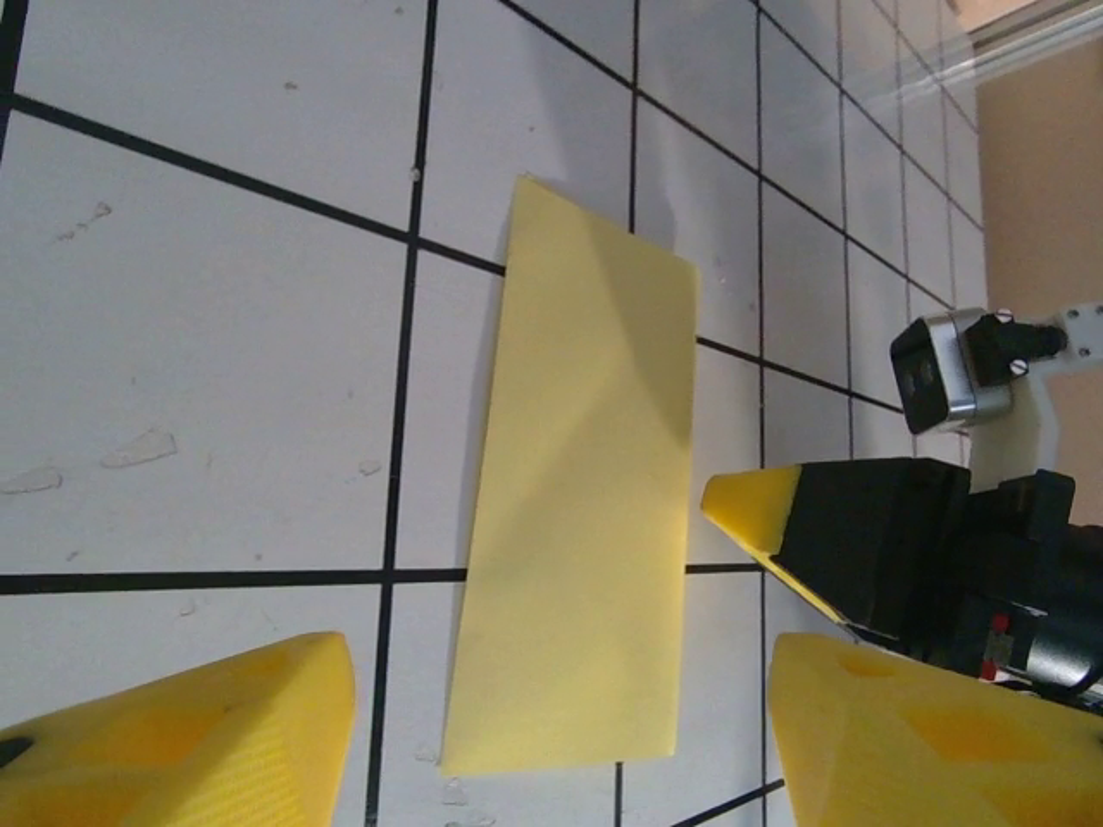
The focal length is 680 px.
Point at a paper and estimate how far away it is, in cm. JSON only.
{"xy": [569, 650], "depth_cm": 23.6}
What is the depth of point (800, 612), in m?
0.345
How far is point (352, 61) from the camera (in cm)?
19.8
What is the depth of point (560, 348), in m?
0.246
